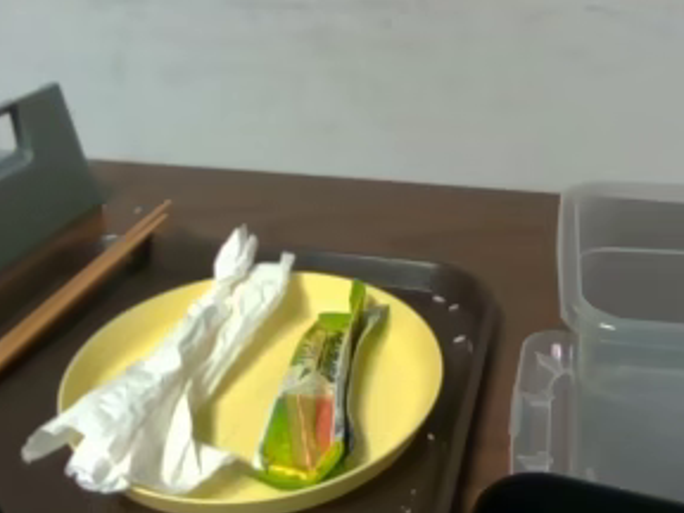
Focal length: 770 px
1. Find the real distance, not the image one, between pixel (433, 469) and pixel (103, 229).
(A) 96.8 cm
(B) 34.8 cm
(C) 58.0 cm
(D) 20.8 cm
B
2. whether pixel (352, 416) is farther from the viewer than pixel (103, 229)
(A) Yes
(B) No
B
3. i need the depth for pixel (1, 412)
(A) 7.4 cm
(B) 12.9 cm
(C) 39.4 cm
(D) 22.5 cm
C
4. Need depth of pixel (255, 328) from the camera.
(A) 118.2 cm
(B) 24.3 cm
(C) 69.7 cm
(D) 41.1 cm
D
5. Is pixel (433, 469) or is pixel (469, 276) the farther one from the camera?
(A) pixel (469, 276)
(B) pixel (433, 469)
A
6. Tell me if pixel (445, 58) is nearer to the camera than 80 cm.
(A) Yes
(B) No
A
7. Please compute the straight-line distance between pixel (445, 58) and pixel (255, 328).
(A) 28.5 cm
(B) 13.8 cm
A
